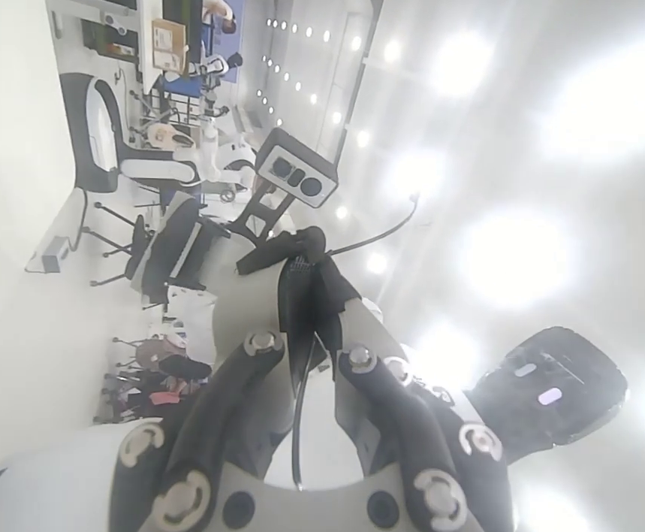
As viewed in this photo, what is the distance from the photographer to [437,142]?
4.505 m

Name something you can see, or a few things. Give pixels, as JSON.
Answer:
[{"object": "zip tie", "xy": [375, 238]}]

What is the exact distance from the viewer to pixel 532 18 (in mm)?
3615

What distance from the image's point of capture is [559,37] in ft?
11.155

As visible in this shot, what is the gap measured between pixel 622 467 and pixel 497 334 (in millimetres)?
1434

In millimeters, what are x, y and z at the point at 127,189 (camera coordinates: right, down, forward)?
(-2133, -823, 3645)

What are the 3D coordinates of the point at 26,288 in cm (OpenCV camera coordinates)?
(-167.6, 12.9, 187.7)

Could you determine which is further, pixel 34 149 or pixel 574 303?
pixel 574 303

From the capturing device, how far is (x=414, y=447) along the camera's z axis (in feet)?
0.223

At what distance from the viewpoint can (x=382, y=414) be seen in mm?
79

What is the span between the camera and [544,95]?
11.381ft

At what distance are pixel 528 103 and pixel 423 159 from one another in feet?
4.421

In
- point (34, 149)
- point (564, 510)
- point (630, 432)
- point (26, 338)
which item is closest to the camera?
point (34, 149)

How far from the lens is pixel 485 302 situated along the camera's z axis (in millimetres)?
3883

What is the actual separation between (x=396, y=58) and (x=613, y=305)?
168.27 inches

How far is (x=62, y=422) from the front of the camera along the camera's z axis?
96.40 inches

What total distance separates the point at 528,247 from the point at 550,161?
2.856ft

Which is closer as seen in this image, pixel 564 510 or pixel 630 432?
pixel 630 432
